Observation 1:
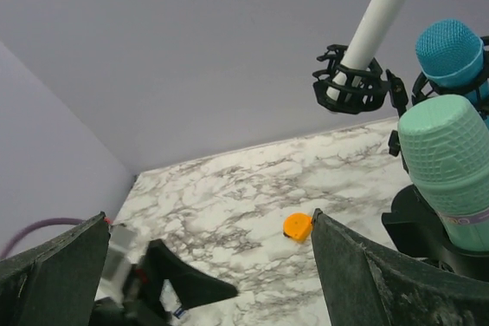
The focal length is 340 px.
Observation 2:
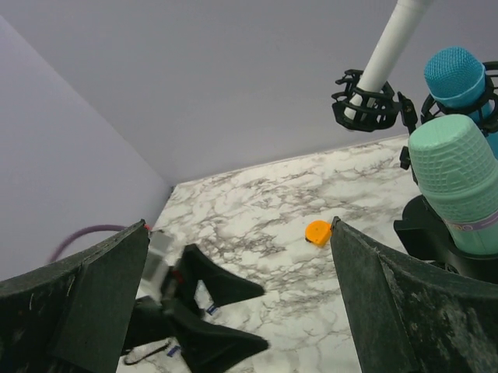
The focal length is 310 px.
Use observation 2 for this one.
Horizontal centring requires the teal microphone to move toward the left.
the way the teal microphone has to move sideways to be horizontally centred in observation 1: left.
